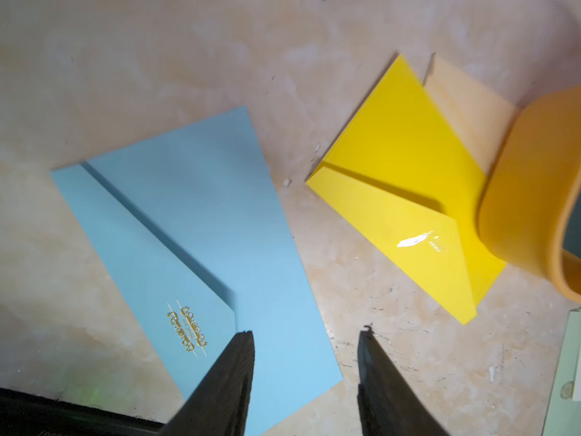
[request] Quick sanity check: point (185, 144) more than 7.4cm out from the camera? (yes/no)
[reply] yes
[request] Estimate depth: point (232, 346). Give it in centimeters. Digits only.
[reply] 8.7
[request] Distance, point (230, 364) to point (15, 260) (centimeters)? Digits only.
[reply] 14.6
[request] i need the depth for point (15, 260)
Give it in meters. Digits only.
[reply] 0.139
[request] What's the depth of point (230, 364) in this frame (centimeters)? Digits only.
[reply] 7.8
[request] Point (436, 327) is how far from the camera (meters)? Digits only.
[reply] 0.235
